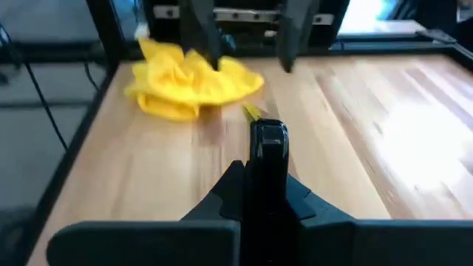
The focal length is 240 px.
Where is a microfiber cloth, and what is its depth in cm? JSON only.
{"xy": [178, 85], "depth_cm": 38.7}
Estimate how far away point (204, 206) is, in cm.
6.6
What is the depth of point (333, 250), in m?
0.041
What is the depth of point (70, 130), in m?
0.357
